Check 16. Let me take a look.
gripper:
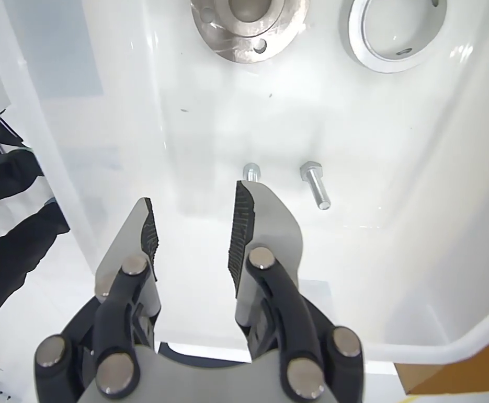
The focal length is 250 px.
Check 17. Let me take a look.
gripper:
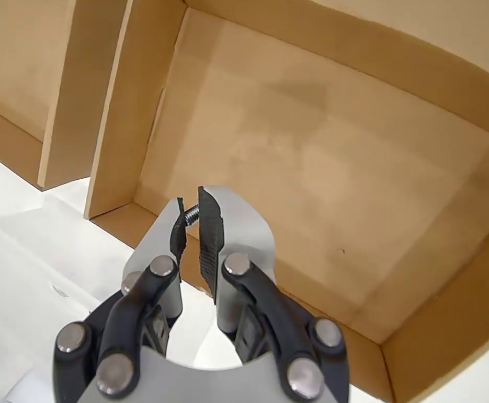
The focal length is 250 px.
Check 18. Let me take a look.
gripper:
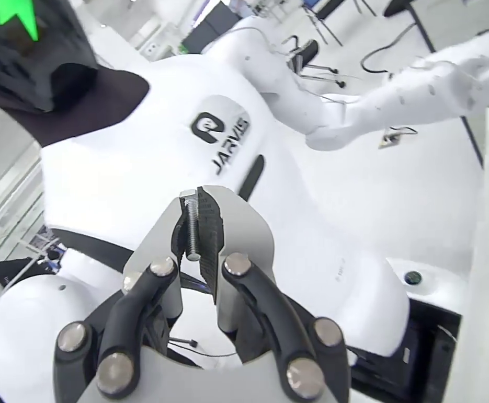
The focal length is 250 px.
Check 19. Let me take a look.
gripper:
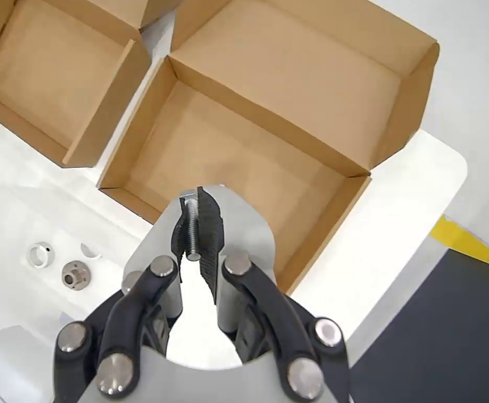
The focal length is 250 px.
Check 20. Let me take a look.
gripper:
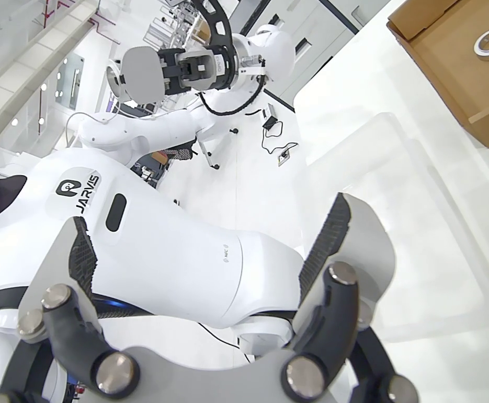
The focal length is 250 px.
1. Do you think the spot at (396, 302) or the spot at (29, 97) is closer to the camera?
The spot at (396, 302).
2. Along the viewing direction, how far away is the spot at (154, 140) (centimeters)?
About 57.8 centimeters from the camera.
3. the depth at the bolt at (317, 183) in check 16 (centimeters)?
Depth: 16.4 centimeters.
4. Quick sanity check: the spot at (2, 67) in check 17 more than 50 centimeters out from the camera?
no
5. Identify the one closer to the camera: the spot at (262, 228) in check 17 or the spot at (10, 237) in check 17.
It looks like the spot at (262, 228) in check 17 is nearer.
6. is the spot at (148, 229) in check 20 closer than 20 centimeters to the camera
no
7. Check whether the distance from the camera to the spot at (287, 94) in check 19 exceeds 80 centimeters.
no
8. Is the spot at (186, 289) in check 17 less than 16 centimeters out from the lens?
no
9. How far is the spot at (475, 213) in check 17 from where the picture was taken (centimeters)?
I'd estimate 20.1 centimeters.
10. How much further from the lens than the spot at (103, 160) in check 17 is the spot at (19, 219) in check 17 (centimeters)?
by 10.5 centimeters
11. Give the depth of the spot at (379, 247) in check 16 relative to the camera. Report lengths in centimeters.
Somewhere near 22.9 centimeters.
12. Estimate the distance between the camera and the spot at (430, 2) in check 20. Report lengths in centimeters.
The depth is 46.8 centimeters.
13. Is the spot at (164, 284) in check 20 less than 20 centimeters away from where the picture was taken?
no
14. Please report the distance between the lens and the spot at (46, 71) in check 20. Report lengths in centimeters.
The spot at (46, 71) in check 20 sits about 437.0 centimeters away.
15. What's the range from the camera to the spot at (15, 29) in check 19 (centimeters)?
39.2 centimeters from the camera.
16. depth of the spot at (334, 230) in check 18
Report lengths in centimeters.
Approximately 42.2 centimeters.
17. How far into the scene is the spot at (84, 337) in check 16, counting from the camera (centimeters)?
Roughly 6.5 centimeters from the viewpoint.
